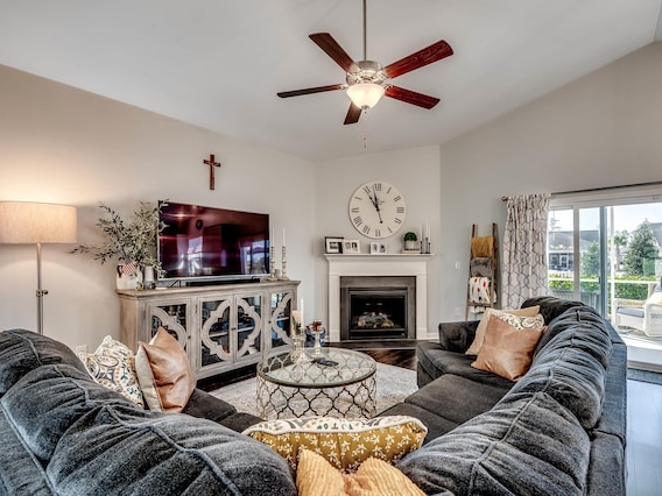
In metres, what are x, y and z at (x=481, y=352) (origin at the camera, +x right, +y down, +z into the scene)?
(1.06, 0.74, 2.47)

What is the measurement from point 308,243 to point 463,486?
475cm

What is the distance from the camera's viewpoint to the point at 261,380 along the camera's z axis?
2.57m

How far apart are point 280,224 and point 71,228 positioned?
2.60m

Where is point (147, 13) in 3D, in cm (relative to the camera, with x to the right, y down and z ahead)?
(-119, -152, 233)

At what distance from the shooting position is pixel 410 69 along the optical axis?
222 centimetres

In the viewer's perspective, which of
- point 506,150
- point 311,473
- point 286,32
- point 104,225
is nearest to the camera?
point 311,473

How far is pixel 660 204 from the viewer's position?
3.76m

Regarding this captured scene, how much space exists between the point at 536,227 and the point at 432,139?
72.7 inches

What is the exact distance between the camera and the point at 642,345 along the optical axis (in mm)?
3903

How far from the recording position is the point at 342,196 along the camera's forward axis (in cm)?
539

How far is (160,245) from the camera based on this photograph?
3.38 meters

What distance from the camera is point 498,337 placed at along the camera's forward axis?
95.9 inches

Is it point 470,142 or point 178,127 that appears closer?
point 178,127

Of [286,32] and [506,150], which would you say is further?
[506,150]

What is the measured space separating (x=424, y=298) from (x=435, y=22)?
11.6 ft

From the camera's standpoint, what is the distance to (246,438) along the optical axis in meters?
0.80

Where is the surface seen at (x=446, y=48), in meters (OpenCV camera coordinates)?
(0.68, -1.17, 2.06)

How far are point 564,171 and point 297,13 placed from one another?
3.64 meters

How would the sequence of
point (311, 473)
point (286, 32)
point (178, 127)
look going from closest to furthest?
point (311, 473), point (286, 32), point (178, 127)

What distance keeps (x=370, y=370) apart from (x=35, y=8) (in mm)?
3112

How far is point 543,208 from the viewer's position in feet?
14.2

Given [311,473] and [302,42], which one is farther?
[302,42]
